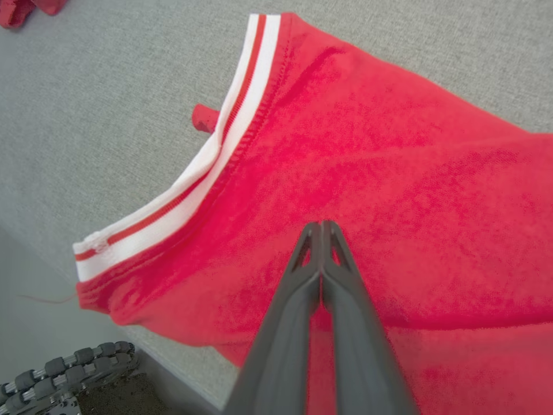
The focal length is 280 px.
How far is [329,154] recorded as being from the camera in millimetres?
142

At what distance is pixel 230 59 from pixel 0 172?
225 millimetres

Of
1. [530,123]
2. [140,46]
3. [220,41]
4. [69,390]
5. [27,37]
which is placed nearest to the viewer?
[530,123]

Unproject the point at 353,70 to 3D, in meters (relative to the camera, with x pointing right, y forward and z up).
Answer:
(0.039, 0.140, 0.069)

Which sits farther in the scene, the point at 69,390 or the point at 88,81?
the point at 69,390

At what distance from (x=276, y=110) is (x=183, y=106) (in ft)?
0.258

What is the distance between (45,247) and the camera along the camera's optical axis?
0.233m

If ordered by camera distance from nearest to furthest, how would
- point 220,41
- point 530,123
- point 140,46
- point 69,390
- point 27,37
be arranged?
point 530,123 → point 220,41 → point 140,46 → point 27,37 → point 69,390

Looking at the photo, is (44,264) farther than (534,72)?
Yes

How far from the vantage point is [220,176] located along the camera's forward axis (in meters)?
0.154

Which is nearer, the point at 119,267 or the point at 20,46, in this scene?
the point at 119,267

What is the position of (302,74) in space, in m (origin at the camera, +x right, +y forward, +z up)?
(0.014, 0.146, 0.068)

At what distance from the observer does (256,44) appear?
0.477 feet

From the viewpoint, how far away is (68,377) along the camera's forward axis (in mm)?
403

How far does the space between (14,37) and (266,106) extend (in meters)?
0.314

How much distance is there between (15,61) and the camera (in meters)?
0.280

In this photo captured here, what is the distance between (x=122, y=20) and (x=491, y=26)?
0.888 ft

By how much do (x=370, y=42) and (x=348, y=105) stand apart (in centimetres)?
6.0

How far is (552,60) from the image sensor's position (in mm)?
132

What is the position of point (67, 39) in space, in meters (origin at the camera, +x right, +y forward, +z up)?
(-0.181, 0.260, 0.146)

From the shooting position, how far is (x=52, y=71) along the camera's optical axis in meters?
0.255

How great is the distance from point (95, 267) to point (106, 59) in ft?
0.580

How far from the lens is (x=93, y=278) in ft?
0.468
